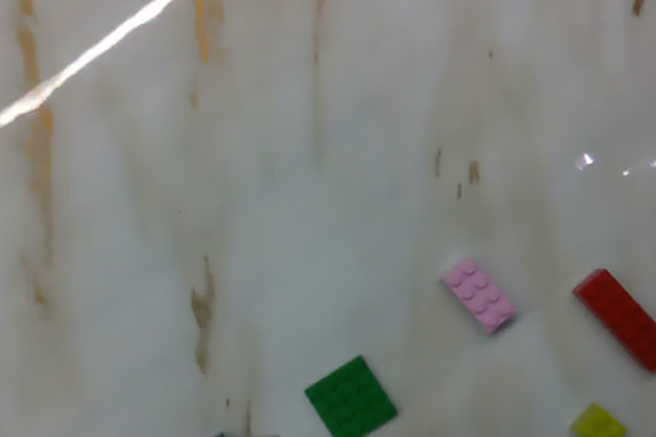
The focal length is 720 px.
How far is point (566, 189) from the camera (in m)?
0.33
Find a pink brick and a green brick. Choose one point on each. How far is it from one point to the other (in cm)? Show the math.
Pink brick: at (467, 280), depth ≈ 32.9 cm
Green brick: at (348, 396), depth ≈ 33.8 cm
Offset in the image plane ≈ 7.7 cm
Depth offset = 33.8 - 32.9 = 0.9 cm
Distance = √(offset in the image plane² + depth offset²) = √(7.7² + 0.9²) = 7.8 cm
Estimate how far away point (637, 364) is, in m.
0.33
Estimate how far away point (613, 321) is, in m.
0.32
